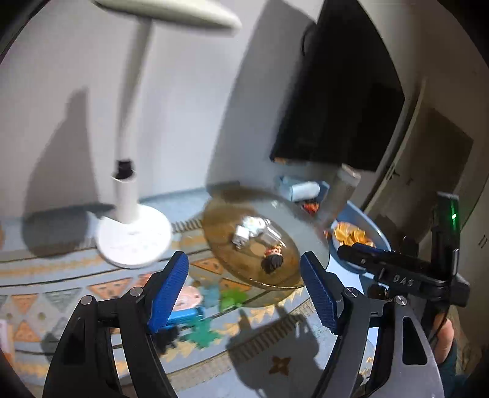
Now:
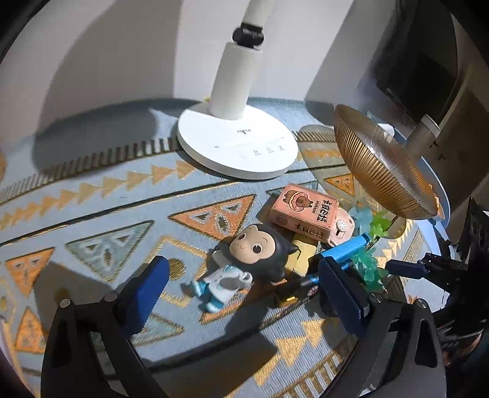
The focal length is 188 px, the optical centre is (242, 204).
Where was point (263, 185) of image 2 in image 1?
[137, 271]
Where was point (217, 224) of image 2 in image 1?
[109, 293]
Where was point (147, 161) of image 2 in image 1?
[80, 253]
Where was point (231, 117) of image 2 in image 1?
[126, 222]
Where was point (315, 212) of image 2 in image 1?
hidden
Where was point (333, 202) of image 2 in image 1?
hidden
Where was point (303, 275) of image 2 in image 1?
hidden
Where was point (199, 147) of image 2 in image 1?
[103, 248]
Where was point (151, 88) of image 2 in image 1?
[85, 197]
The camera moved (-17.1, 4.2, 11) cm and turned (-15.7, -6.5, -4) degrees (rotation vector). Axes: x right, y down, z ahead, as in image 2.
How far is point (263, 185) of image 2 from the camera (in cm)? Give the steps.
Same point in image 1: (137, 271)
Lens distortion: too large to triangulate
Depth by eye ≈ 19.7 cm
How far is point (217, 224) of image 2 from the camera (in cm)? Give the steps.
Same point in image 1: (109, 293)
Lens distortion: too large to triangulate
Depth by eye ≈ 15.6 cm
